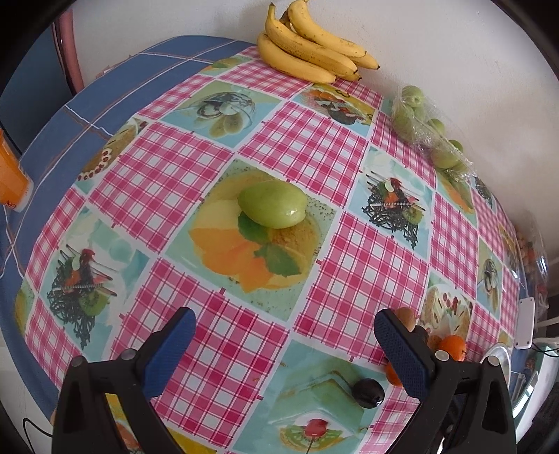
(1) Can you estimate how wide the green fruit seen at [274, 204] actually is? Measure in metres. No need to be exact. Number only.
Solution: 0.04
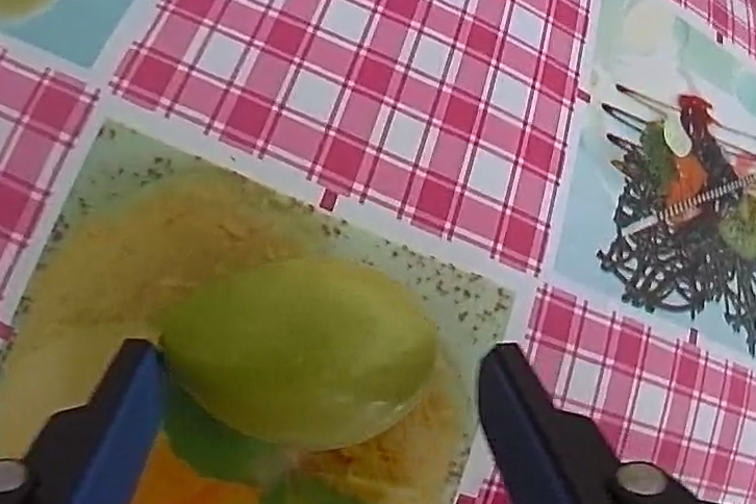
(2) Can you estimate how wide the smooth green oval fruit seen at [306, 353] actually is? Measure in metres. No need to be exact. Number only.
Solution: 0.05
